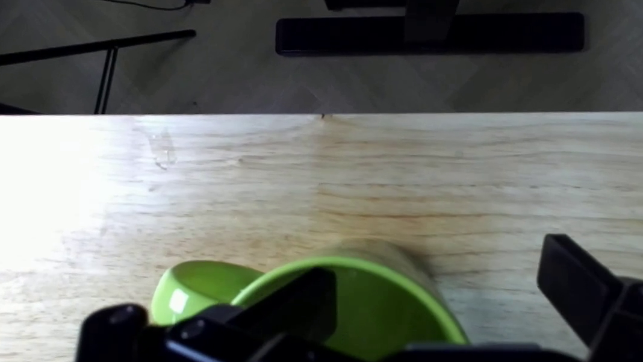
- Measure the straight-line distance from the mug at 392,303 to the spot at pixel 474,276. Tell me briefly.
- roughly 4.3 centimeters
- How much is the distance from the spot at pixel 100,307 to the spot at pixel 354,102? Answer in a sentence.
- The distance is about 74.8 centimeters.
- The mug at 392,303 is how far from the camera? Tell me briefly.
- Estimated at 21.1 centimeters.
- the spot at pixel 335,194 vs the spot at pixel 354,102, which is further away
Answer in a sentence.
- That's the spot at pixel 354,102.
- Where along the depth axis is the spot at pixel 224,165, counting from the camera? Answer in a sentence.
- Its depth is about 23.6 centimeters.
- Where along the depth axis is the spot at pixel 493,94, counting from the camera? Tell me briefly.
- Somewhere near 88.5 centimeters.
- Looking at this photo, what's the depth of the spot at pixel 321,102? Answer in a sentence.
- I'd estimate 93.7 centimeters.
